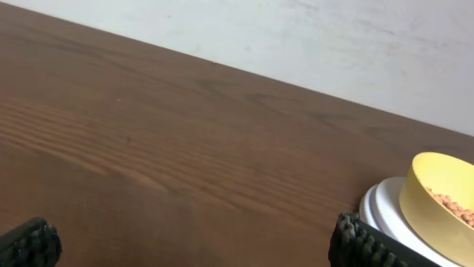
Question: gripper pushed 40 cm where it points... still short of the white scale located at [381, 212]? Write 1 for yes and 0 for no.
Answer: 0

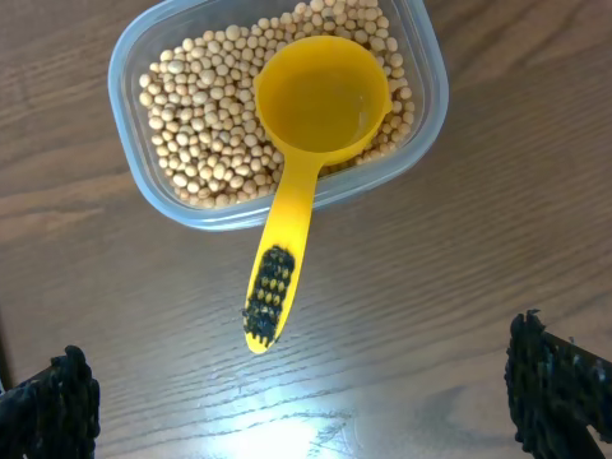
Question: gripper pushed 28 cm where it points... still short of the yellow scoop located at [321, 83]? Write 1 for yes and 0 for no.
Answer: 0

